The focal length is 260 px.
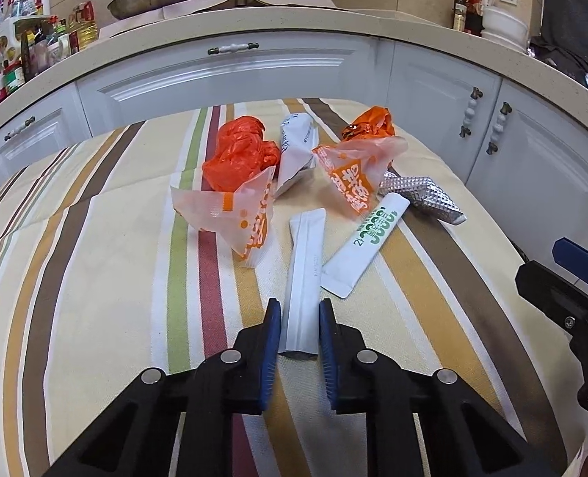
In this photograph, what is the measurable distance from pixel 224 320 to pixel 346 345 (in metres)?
0.066

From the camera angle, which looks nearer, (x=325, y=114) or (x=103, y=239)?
(x=103, y=239)

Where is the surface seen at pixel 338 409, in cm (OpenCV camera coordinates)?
(1.3, 5.1, 6.5)

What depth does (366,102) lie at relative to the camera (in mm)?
718

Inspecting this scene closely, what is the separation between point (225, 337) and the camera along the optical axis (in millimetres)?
118

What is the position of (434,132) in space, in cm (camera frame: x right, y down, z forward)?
(34.2, -26.4, 53.9)

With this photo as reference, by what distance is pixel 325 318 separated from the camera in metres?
0.104

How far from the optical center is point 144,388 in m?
0.059

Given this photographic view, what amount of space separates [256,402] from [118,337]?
10.0 cm

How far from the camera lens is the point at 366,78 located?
652 mm

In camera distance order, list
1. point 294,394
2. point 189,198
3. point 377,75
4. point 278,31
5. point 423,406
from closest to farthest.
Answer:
1. point 423,406
2. point 294,394
3. point 189,198
4. point 278,31
5. point 377,75

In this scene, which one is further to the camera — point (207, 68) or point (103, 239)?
point (207, 68)

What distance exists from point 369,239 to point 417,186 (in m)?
0.059

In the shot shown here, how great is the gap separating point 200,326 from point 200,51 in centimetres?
60.2

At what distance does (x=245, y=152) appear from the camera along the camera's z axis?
17.3 cm

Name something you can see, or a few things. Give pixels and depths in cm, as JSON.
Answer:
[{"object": "long plain white sachet", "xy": [304, 279], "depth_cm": 13.2}, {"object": "orange plastic bag", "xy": [238, 154], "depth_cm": 17.1}, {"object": "silver foil wrapper", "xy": [423, 192], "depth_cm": 16.6}, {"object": "striped tablecloth", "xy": [88, 266], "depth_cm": 14.5}]

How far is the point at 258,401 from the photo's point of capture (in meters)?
0.063

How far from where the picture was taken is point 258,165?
0.175 m
